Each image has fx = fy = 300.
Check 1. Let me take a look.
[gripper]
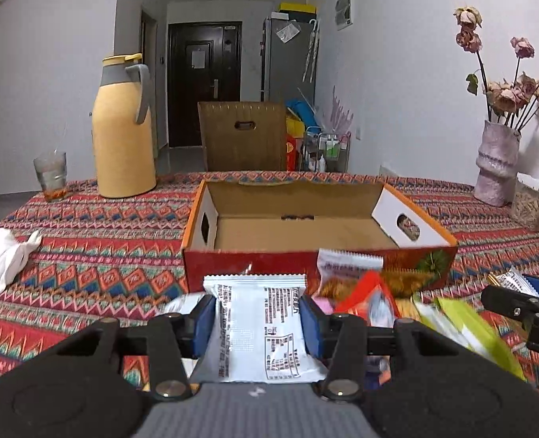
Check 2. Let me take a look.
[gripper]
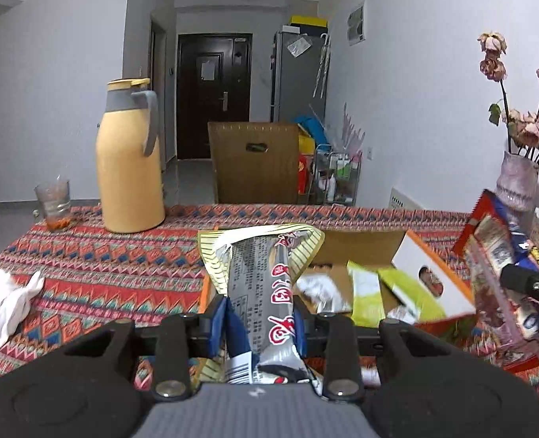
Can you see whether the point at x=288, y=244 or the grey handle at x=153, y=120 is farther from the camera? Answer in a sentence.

Between the grey handle at x=153, y=120 and the point at x=288, y=244, the one that lies farther from the camera is the grey handle at x=153, y=120.

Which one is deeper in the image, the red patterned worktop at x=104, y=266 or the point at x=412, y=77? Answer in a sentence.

Of the pair the point at x=412, y=77 and the red patterned worktop at x=104, y=266, the one farther out is the point at x=412, y=77.

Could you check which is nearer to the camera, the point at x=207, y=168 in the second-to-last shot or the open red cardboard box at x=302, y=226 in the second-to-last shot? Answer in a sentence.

Comparing the point at x=207, y=168 in the second-to-last shot with the open red cardboard box at x=302, y=226 in the second-to-last shot, the nearer to the camera is the open red cardboard box at x=302, y=226 in the second-to-last shot.

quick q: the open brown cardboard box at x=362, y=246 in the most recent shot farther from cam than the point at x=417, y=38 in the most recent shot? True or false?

False

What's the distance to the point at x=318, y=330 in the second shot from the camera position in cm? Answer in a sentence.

The camera sees the point at x=318, y=330 in the second shot at a depth of 10.6 centimetres.

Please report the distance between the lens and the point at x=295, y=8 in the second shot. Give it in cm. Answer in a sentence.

The camera's distance to the point at x=295, y=8 in the second shot comes out to 308.3 centimetres.

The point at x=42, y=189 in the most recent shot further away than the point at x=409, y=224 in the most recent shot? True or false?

False

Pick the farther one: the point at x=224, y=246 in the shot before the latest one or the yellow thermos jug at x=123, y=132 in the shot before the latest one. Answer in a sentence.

Comparing how far the point at x=224, y=246 in the shot before the latest one and the yellow thermos jug at x=123, y=132 in the shot before the latest one are from the camera, the farther is the yellow thermos jug at x=123, y=132 in the shot before the latest one.

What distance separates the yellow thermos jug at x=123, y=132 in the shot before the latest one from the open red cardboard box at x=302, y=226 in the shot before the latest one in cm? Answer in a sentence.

Measured point to point, the yellow thermos jug at x=123, y=132 in the shot before the latest one and the open red cardboard box at x=302, y=226 in the shot before the latest one are 40.6 centimetres apart.

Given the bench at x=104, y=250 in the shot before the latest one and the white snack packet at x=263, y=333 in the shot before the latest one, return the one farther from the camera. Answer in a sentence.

Between the bench at x=104, y=250 in the shot before the latest one and the white snack packet at x=263, y=333 in the shot before the latest one, the more distant from the lens is the bench.

